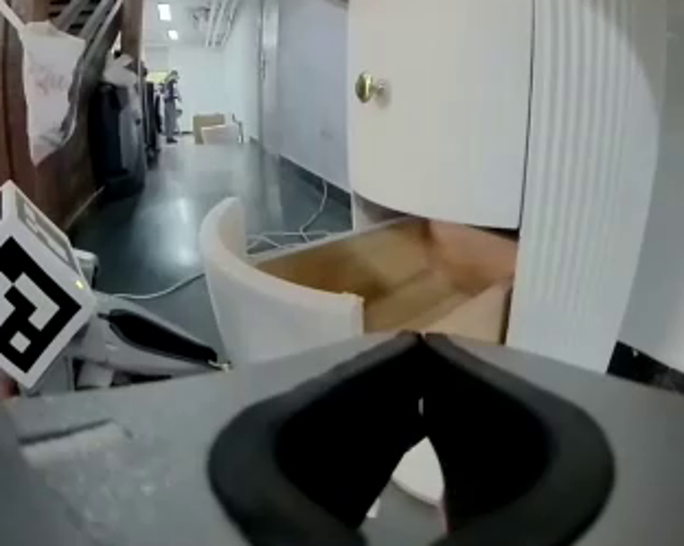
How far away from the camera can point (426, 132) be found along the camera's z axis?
0.811 ft

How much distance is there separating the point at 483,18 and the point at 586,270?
0.796 ft

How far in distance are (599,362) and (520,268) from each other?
0.209m

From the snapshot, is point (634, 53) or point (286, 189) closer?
point (634, 53)

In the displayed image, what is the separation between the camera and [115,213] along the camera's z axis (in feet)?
6.080

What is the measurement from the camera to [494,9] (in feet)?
0.560

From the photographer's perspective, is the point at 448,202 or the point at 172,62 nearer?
the point at 448,202

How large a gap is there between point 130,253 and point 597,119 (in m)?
1.653

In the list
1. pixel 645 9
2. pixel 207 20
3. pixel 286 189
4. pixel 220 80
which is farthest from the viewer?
pixel 220 80

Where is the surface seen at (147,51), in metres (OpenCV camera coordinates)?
(-2.956, -2.873, 3.882)

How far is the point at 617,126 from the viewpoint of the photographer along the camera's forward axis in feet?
0.622

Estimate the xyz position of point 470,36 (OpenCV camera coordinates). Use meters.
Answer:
(0.090, -0.173, 0.190)

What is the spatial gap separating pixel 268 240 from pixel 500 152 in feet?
4.344

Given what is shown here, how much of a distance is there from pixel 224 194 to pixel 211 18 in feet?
11.765

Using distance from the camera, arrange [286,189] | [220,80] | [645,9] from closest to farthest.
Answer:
[645,9]
[286,189]
[220,80]

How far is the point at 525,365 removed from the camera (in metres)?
0.086

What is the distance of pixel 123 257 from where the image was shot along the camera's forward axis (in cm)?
136.7

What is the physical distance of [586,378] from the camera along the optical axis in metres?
0.074

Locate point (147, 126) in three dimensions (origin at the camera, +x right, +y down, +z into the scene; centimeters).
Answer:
(-216.5, -142.6, 323.5)

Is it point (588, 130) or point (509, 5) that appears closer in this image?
point (509, 5)

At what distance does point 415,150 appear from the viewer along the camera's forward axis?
0.261 meters

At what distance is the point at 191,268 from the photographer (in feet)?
4.205

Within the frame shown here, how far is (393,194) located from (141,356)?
237mm
